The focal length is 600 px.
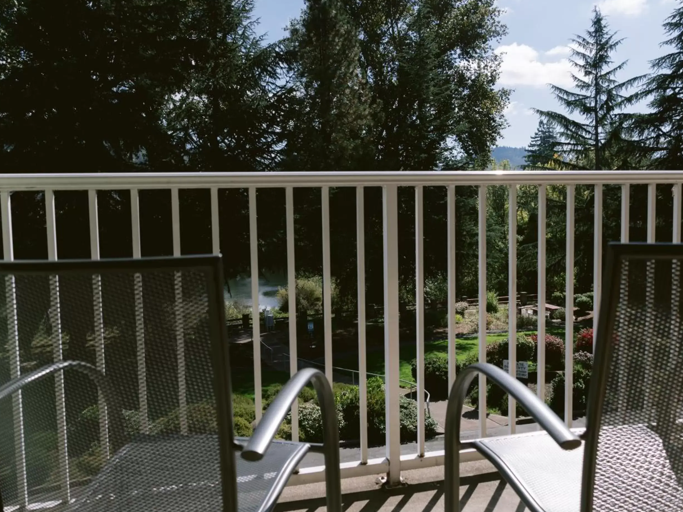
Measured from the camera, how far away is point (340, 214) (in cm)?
1737

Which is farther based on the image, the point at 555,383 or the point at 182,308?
the point at 555,383

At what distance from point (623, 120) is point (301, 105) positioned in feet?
37.6

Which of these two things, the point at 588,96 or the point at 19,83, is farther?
the point at 588,96

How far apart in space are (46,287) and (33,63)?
16.2 m

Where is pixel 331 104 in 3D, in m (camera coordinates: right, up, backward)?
(-0.30, 4.35, -17.16)

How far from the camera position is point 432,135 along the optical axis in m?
18.6

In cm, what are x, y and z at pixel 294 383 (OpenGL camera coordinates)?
(-9, -24, -111)

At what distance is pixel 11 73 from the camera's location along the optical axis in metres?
14.5

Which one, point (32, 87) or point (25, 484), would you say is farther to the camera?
point (32, 87)

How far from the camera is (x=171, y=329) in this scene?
91cm

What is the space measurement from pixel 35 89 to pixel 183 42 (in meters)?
3.89

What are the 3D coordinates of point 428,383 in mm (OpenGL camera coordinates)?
(2094, -3041, -14325)

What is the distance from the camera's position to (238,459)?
1.37m

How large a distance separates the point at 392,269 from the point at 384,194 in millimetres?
266

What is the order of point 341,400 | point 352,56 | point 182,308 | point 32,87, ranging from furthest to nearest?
point 352,56
point 32,87
point 341,400
point 182,308

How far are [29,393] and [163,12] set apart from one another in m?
16.8

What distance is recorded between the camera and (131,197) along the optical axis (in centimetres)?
186

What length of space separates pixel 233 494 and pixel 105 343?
1.02ft

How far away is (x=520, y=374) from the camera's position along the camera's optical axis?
3836mm

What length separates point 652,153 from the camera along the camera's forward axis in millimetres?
20040

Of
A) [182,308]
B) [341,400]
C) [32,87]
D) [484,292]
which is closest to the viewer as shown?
[182,308]

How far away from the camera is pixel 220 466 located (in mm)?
942
